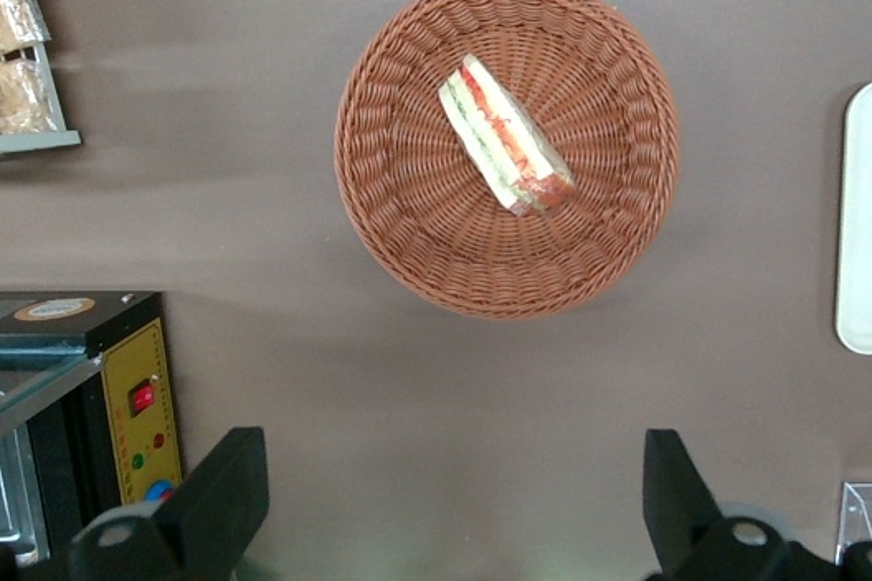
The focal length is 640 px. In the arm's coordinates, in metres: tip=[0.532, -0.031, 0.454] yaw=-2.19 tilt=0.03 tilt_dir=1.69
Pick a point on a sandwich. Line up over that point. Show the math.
Sandwich: pixel (504, 141)
Going straight down, the gripper lands at: (504, 198)
Offset right in the image ≈ 0.003 m
Offset up in the image ≈ 0.059 m
Image right, in the arm's axes = (cos(yaw), sin(yaw)) = (cos(-2.19), sin(-2.19)) = (-0.580, -0.814)
Image up, in the arm's axes = (-sin(yaw), cos(yaw)) = (0.814, -0.580)
Move = offset right * image right + offset up * image up = 0.003 * (-0.580, -0.814) + 0.059 * (0.814, -0.580) = (0.046, -0.037) m
Goal = tip + move = (0.532, -0.031) + (0.046, -0.037) = (0.578, -0.068) m
Length of the move = sqrt(0.046^2 + (-0.037)^2) = 0.059 m
Lined up before the move (within 0.02 m)? 0.059 >= 0.02, so no
